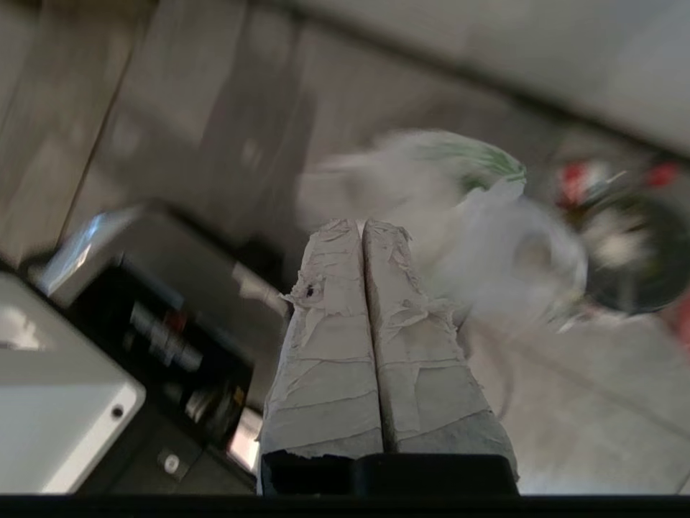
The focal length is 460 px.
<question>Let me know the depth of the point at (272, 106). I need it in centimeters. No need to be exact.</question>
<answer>The depth is 86 cm.</answer>
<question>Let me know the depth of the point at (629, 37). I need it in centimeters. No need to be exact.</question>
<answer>The depth is 49 cm.</answer>
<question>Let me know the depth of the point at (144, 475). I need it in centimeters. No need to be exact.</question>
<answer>The depth is 40 cm.</answer>
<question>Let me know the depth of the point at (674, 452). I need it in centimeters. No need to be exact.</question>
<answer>The depth is 75 cm.</answer>
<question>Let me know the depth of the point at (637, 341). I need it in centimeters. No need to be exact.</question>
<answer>The depth is 75 cm.</answer>
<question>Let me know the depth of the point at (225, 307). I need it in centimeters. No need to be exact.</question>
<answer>The depth is 63 cm.</answer>
